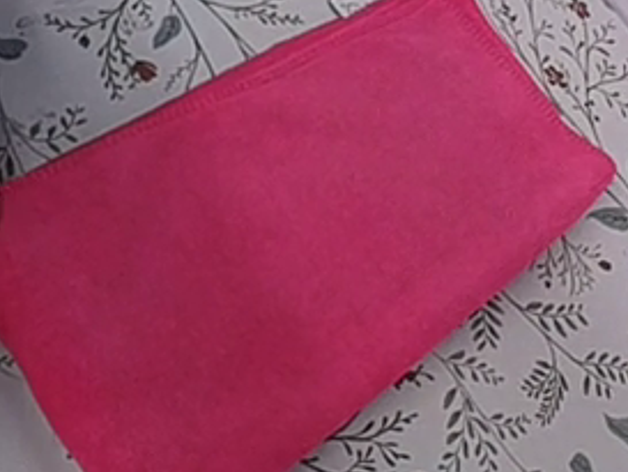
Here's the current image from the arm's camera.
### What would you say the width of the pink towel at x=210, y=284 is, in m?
0.148 m

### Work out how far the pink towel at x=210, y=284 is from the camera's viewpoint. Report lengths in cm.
30.3 cm

